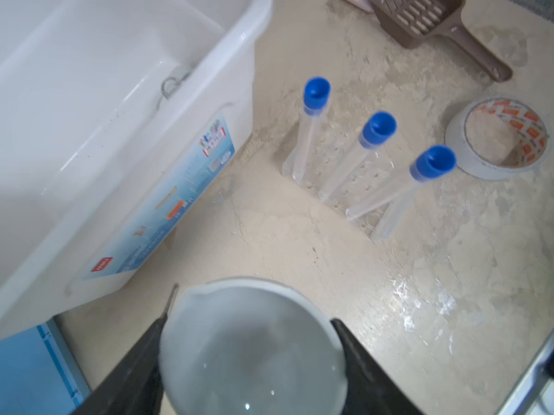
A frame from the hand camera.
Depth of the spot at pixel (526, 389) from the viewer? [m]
0.270
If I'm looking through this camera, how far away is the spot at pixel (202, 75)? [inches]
5.4
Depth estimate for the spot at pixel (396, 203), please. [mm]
300
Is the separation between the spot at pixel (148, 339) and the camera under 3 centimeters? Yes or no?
No
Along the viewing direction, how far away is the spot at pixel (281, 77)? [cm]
32.9
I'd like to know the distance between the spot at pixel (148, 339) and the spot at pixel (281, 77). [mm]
337
